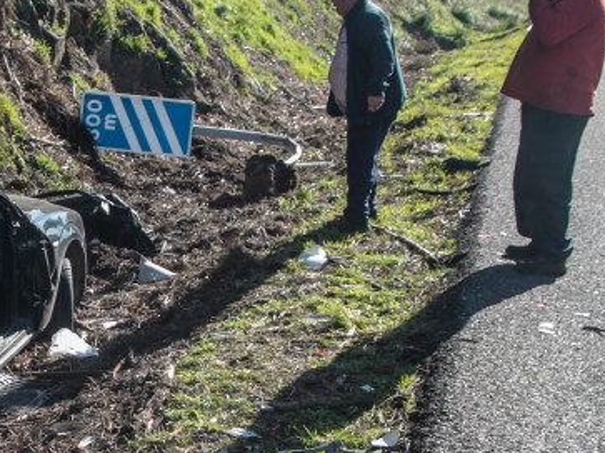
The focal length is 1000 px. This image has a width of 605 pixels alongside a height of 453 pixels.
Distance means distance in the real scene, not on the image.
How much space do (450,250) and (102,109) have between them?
3039 mm

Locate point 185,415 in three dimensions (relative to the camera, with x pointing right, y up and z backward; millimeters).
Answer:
(-568, -919, -4801)

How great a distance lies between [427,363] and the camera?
5.25 meters

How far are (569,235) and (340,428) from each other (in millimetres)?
3958

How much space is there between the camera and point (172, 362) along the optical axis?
5.58 meters

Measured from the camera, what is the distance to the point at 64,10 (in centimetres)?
1199

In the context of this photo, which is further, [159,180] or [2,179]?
[159,180]

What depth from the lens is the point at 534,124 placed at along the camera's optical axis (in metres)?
6.97

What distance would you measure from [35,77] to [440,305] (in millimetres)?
6156

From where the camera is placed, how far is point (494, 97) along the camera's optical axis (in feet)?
53.7

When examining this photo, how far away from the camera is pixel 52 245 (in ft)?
20.1

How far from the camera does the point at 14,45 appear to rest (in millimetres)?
10793

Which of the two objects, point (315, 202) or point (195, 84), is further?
point (195, 84)

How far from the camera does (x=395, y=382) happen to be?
16.6 feet

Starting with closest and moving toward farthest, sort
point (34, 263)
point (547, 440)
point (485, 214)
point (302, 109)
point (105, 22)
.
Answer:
1. point (547, 440)
2. point (34, 263)
3. point (485, 214)
4. point (105, 22)
5. point (302, 109)

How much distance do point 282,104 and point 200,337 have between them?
10520mm

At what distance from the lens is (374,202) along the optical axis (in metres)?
8.83

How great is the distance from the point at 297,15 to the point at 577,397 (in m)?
18.4

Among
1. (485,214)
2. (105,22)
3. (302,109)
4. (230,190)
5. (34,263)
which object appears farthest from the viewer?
(302,109)

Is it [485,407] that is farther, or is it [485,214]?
[485,214]

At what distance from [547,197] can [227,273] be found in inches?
90.4

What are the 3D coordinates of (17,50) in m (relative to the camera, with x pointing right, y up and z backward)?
(-3.11, 1.91, -10.79)

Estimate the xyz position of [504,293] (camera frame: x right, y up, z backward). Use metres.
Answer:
(1.24, -0.43, -6.40)
